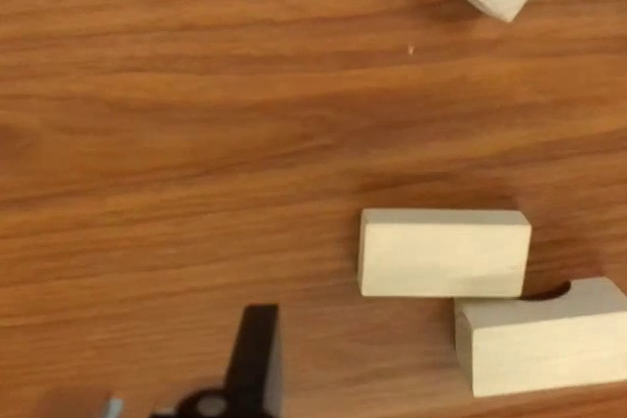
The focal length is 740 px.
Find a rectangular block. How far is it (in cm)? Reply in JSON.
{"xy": [437, 254], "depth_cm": 27.0}
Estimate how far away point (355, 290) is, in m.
0.294
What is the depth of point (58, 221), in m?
0.273
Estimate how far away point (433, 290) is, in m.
0.276
